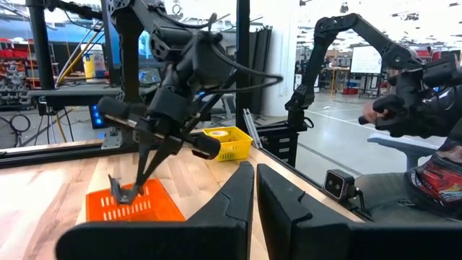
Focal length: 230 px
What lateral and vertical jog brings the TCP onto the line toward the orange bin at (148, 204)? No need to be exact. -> Left 156 mm, then down 199 mm
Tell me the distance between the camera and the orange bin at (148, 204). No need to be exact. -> 399 mm
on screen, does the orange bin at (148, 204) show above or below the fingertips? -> Below
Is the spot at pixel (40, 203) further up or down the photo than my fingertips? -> Down
